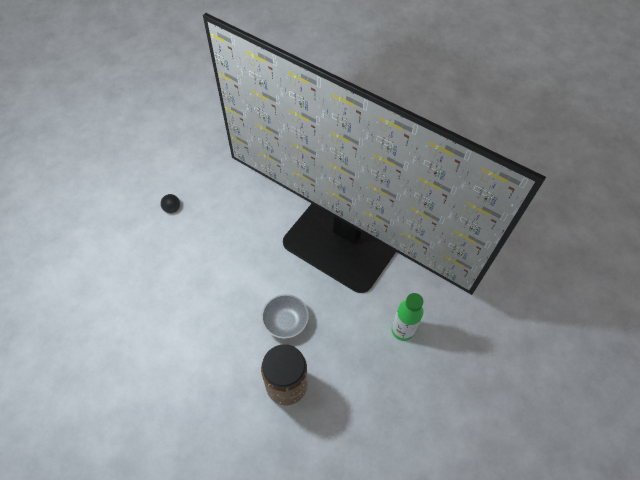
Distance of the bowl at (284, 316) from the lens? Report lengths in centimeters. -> 105.2 cm.
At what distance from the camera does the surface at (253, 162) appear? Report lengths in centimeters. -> 110.2 cm.
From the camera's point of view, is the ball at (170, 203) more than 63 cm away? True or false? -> True.
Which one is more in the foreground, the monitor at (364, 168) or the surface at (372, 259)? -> The monitor at (364, 168).
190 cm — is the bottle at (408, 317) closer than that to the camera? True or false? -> True.
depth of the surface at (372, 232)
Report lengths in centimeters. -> 102.9 cm.
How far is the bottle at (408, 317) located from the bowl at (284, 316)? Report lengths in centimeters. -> 25.5 cm.
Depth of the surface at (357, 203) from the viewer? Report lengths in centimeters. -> 98.3 cm.
